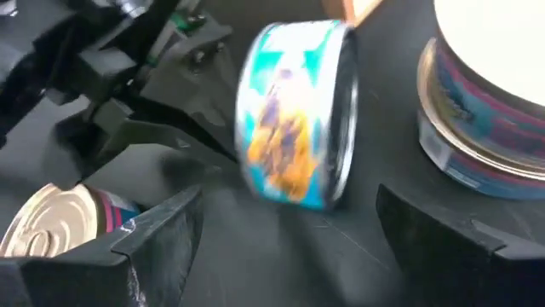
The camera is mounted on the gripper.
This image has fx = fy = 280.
the salmon can seen at (63, 217) z-depth:
17.3 centimeters
left or right the salmon can seen at (63, 217):
left
vertical aim offset for the salmon can seen at (63, 217), gripper frame:
down by 4.5 centimeters
